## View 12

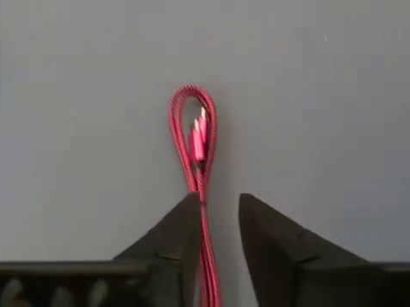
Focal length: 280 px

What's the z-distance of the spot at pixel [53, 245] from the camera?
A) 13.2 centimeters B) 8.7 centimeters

A

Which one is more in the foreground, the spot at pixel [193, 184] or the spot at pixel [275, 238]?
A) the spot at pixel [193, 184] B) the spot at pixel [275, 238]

B

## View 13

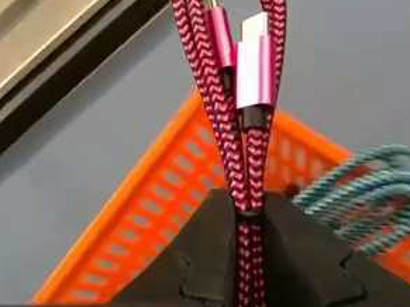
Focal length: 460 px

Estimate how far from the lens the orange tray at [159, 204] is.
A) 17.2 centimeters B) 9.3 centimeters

A

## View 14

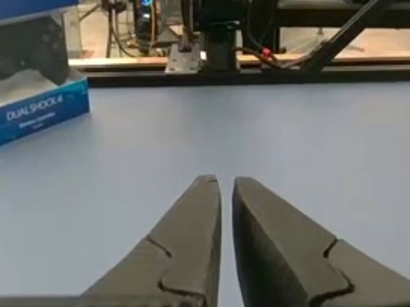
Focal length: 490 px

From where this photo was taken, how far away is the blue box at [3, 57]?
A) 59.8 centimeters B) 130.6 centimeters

A

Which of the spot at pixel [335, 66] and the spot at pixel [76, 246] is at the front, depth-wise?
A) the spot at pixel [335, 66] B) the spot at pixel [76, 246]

B

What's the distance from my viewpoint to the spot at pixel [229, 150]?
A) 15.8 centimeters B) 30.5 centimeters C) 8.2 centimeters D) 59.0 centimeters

D

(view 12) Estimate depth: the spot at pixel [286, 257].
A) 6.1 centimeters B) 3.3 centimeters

A

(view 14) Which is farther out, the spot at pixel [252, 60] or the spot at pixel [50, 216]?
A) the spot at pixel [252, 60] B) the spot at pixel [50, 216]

A

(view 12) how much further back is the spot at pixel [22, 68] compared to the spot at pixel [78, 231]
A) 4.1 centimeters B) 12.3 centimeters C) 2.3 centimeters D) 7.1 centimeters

C

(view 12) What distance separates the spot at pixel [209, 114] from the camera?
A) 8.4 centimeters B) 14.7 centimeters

B

